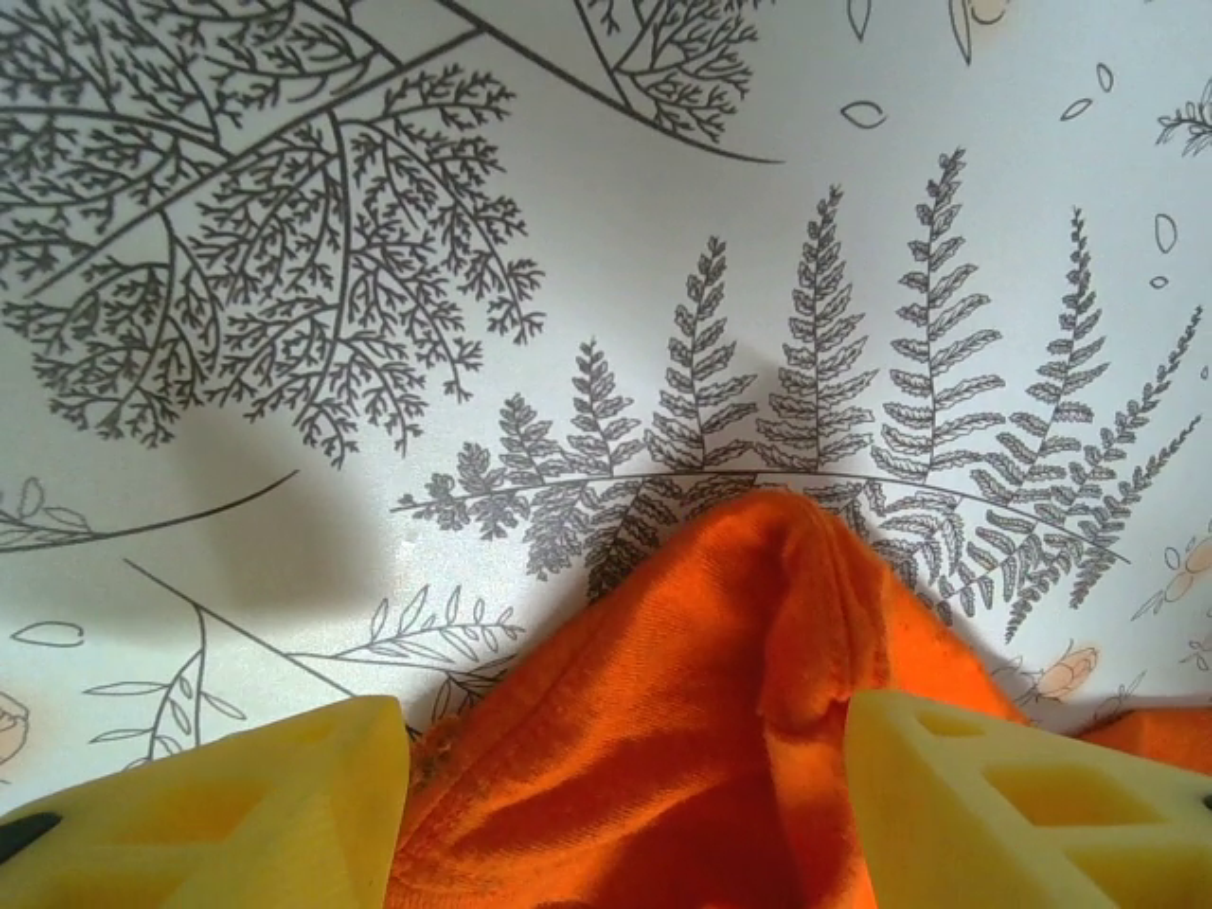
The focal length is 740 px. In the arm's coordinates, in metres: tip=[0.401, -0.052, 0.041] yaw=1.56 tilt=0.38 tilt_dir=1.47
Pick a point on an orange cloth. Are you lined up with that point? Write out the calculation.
Orange cloth: at (654, 758)
Going straight down, the gripper lands at: (575, 628)
Offset right in the picture ≈ 0.008 m
Offset up in the picture ≈ -0.022 m
Picture right, in the arm's axes = (cos(yaw), sin(yaw)) = (cos(1.56), sin(1.56)) = (0.011, 1.000)
Picture up, in the arm's axes = (-sin(yaw), cos(yaw)) = (-1.000, 0.011)
Move = offset right × picture right + offset up × picture up = 0.008 × (0.011, 1.000) + (-0.022) × (-1.000, 0.011) = (0.022, 0.008) m
Target = tip + move = (0.401, -0.052) + (0.022, 0.008) = (0.423, -0.044) m
Length of the move = √(0.022² + 0.008²) = 0.023 m
Lined up (within 0.02 m)? 0.023 ≥ 0.02, so no
